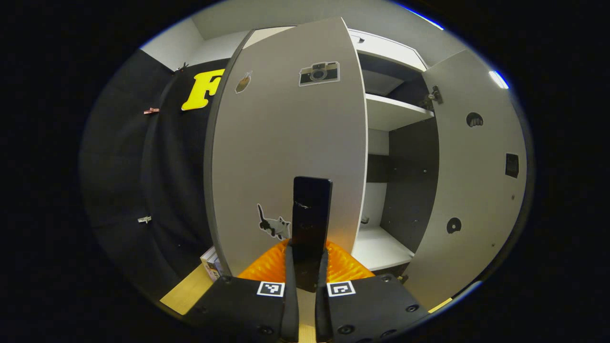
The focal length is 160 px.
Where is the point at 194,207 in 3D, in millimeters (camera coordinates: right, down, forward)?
(-268, 94, 295)

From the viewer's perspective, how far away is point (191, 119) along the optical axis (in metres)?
0.28

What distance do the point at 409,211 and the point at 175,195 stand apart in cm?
49.2

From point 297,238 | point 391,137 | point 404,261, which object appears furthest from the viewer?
point 391,137

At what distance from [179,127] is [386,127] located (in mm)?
461

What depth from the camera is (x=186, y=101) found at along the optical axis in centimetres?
26.2

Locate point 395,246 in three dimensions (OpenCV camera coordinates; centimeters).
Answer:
(13.6, 12.3, 17.4)

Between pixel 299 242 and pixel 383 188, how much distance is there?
0.22m

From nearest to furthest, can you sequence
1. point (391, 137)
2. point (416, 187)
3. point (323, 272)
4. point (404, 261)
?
1. point (323, 272)
2. point (404, 261)
3. point (416, 187)
4. point (391, 137)

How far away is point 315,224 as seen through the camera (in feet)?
0.34

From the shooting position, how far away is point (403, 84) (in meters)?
0.16

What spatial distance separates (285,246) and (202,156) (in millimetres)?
301

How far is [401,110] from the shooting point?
133 millimetres

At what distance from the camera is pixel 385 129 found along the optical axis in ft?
0.77

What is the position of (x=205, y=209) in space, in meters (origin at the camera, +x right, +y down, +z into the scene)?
(-0.239, 0.097, 0.303)

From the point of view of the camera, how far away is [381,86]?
199 mm

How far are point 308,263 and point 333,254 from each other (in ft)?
0.08

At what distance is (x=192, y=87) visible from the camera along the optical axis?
0.26 metres

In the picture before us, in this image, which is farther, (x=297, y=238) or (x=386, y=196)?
(x=386, y=196)

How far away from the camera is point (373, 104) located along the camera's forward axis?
0.445ft

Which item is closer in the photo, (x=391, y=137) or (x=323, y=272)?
(x=323, y=272)

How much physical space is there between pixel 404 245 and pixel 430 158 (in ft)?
0.47

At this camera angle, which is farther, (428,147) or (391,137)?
(391,137)
